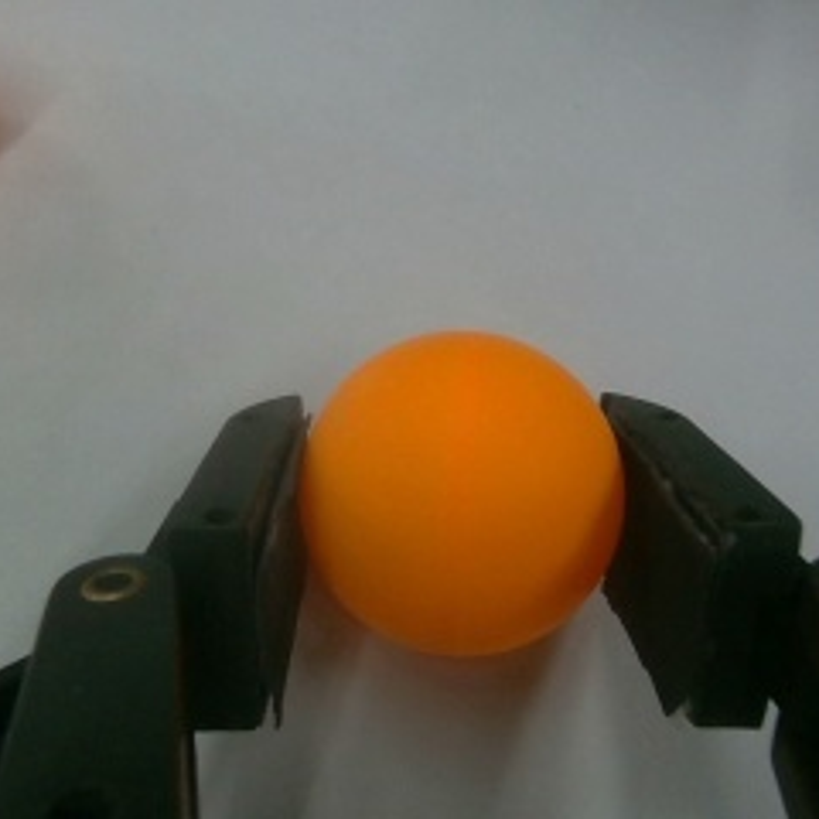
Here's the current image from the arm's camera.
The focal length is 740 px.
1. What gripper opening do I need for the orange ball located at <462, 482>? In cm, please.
3.4 centimeters.
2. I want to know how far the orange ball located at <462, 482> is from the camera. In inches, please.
2.7 inches.
